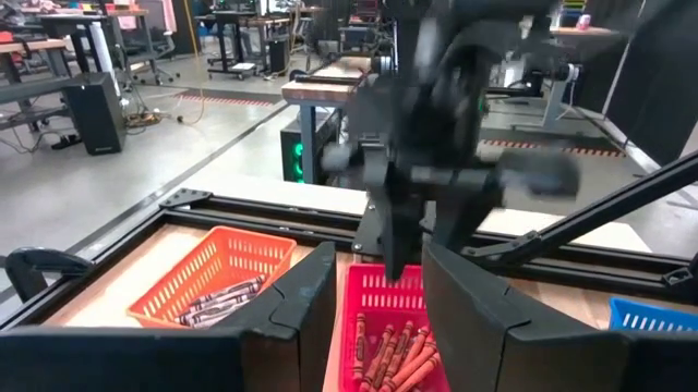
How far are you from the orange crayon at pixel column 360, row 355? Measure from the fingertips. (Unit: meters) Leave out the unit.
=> 0.26
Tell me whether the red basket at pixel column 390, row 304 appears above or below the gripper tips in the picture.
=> below
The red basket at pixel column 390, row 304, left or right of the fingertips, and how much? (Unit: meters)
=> right by 0.03
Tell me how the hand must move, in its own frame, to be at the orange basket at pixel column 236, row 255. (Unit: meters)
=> left by 0.16, then down by 0.17, then forward by 0.30
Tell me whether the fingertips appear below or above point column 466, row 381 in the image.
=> above
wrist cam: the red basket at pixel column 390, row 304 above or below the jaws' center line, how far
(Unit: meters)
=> down by 0.19
